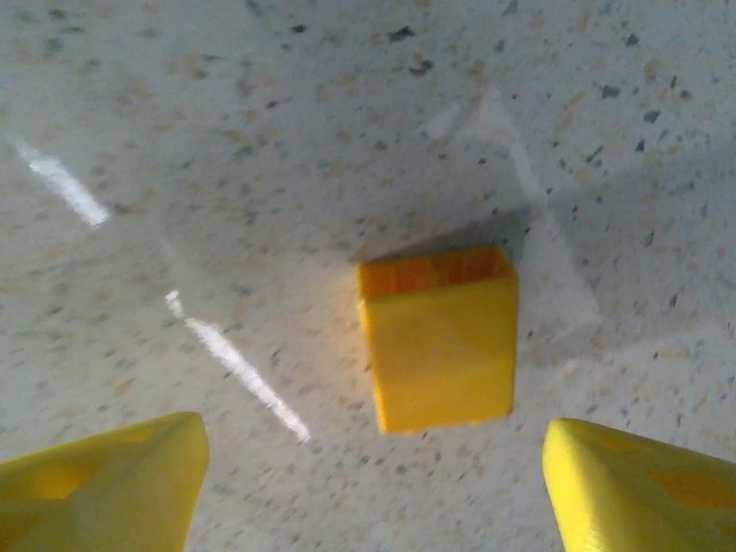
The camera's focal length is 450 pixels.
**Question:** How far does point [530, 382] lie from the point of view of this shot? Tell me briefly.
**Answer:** Close to 121 millimeters.

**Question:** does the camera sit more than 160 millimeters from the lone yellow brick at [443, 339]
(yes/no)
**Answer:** no

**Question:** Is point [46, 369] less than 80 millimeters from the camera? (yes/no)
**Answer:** no

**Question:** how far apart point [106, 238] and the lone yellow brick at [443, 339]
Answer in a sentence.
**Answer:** I get 74 millimeters.

